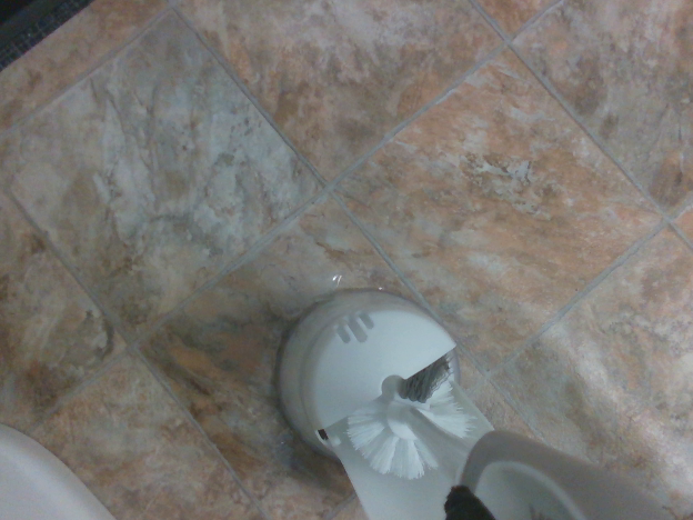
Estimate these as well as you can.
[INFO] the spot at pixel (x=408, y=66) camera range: 56.8 centimeters.
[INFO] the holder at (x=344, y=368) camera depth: 35.7 centimeters.
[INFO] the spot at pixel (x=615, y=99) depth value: 57.2 centimeters.
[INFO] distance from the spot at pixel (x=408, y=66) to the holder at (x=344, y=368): 31.0 centimeters.
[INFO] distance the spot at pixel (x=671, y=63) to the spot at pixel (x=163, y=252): 45.4 centimeters.
